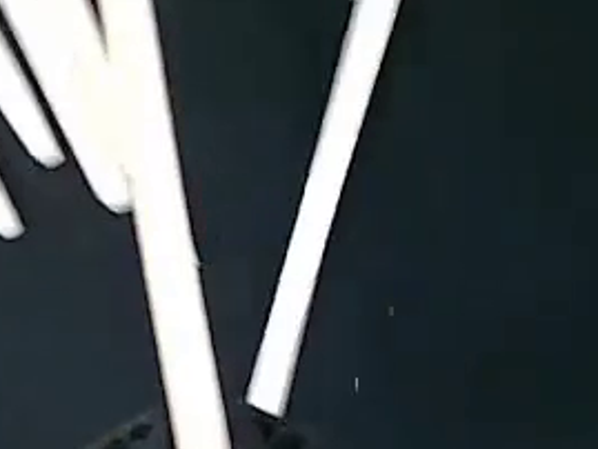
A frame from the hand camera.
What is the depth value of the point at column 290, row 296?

Roughly 18 cm from the viewpoint.

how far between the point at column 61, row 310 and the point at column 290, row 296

Around 4 cm, point to point.

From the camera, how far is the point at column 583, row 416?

Its depth is about 19 cm.

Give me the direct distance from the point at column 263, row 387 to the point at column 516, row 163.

About 6 cm.

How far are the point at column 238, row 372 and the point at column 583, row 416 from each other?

It comes to 7 cm.

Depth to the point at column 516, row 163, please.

I'd estimate 18 cm.

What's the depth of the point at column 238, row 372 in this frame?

The depth is 18 cm.

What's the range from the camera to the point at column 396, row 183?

Around 18 cm.

